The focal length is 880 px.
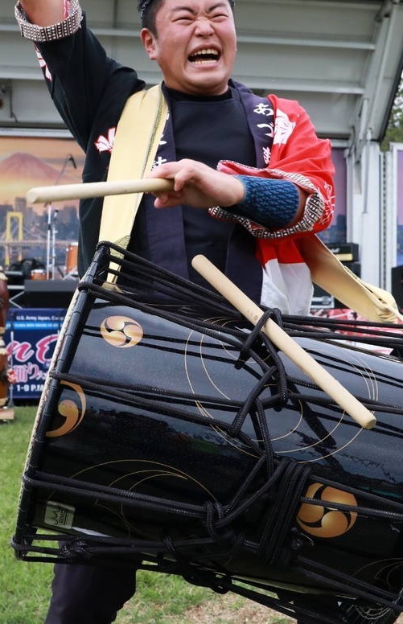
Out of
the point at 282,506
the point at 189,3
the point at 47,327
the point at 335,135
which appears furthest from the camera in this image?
the point at 335,135

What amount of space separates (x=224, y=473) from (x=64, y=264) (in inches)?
347

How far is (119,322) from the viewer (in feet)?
4.61

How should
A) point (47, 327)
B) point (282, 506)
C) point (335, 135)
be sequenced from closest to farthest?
point (282, 506) → point (47, 327) → point (335, 135)

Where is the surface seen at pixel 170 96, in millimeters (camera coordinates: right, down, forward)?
(-63, -442, 1786)

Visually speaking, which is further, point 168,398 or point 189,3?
point 189,3

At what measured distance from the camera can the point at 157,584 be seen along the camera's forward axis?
10.0 ft

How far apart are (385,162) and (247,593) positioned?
7.81m

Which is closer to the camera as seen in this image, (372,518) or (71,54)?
(372,518)

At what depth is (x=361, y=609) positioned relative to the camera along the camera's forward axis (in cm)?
145

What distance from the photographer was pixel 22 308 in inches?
293

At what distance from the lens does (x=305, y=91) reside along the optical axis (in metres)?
8.71

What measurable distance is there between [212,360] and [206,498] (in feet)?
0.69

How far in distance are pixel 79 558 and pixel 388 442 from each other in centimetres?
53

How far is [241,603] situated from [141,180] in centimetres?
199

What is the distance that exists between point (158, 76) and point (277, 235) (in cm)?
782

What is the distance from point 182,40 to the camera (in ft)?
5.58

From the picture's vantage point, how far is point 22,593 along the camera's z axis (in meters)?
2.88

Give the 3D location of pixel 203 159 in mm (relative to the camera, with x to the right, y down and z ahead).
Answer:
(3, -303, 1734)

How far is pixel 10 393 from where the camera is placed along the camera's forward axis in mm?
7248

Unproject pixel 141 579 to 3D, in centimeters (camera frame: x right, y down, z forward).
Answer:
(-21, 93, 312)

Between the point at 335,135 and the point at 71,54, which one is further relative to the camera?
the point at 335,135

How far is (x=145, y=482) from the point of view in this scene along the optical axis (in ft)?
4.42
